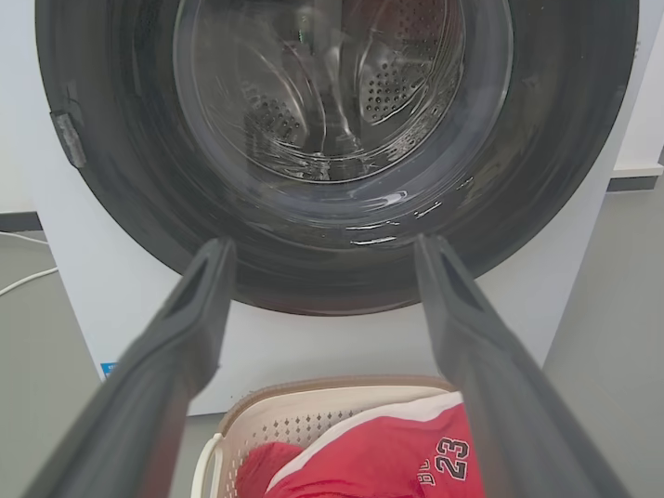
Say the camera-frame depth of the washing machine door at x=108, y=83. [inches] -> 14.4 in
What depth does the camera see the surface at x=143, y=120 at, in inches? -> 15.5 in
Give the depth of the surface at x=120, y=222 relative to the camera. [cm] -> 42.8 cm
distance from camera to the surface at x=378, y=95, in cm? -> 44.8 cm
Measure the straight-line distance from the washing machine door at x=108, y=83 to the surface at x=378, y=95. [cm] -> 24.3 cm
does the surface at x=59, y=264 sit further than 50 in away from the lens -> no
